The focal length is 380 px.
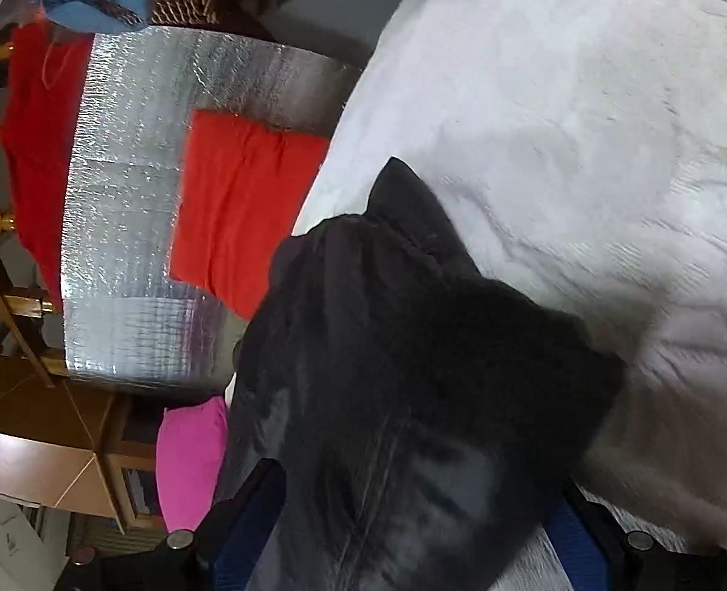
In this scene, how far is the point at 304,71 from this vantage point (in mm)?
651

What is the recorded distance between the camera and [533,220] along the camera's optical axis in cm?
10.6

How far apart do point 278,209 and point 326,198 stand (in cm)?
20.0

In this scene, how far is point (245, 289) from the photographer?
654 millimetres

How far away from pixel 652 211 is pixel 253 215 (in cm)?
59.7

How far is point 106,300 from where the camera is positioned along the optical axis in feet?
2.575

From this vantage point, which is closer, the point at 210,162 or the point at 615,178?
the point at 615,178

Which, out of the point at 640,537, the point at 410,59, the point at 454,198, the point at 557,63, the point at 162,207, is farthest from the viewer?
the point at 162,207

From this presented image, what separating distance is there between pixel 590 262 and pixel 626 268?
1.1 centimetres

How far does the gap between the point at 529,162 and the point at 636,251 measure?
0.169ft

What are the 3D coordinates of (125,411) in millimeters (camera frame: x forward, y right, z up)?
(886, -700, -296)

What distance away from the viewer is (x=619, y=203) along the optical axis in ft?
0.256

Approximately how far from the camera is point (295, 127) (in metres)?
0.732

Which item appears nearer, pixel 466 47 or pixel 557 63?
pixel 557 63

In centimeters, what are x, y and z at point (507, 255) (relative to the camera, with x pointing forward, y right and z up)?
(11.5, 4.6, 1.4)

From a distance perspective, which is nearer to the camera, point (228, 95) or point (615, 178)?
point (615, 178)

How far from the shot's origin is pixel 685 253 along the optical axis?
6.2 centimetres

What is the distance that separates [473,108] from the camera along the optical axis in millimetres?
154

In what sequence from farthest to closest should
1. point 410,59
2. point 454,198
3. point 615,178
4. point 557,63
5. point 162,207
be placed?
point 162,207, point 410,59, point 454,198, point 557,63, point 615,178

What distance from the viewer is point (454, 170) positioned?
0.160 m

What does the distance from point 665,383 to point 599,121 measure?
2.97 inches

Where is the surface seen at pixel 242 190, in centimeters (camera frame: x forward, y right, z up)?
(60.5, -20.8, 18.5)

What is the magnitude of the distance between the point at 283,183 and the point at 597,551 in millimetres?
582
